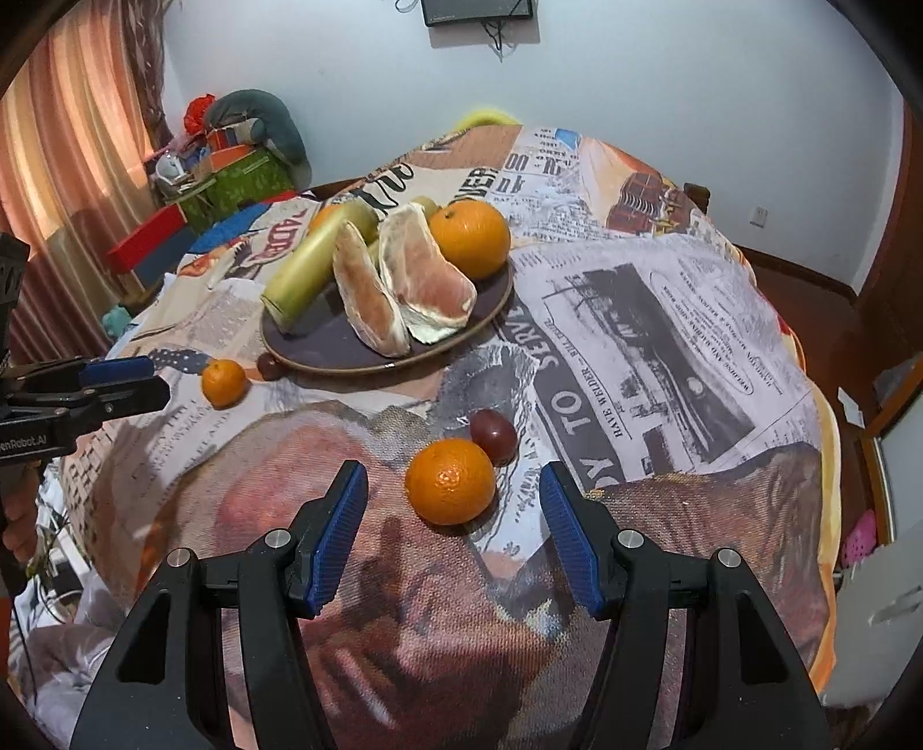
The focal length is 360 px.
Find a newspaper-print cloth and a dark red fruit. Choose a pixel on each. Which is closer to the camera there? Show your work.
Newspaper-print cloth: at (639, 360), depth ≈ 19.9 cm
Dark red fruit: at (491, 431), depth ≈ 15.9 cm
Compare the depths: 15.9 < 19.9
Closer: dark red fruit
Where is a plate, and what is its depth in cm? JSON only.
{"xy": [322, 342], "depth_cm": 23.5}
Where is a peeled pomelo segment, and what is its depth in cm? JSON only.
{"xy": [434, 295], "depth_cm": 21.6}
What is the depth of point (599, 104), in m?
0.964
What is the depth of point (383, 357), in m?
0.211
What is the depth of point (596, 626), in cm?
10.7
